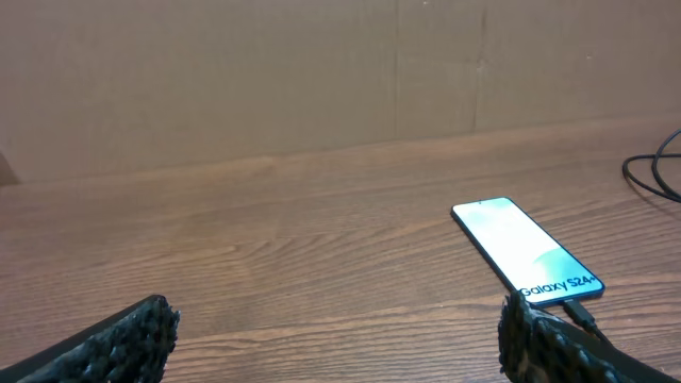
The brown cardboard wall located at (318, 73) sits 56.7 centimeters from the camera.
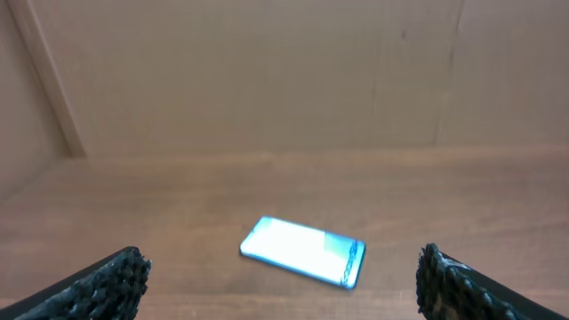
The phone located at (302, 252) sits 38.0 centimeters from the camera.
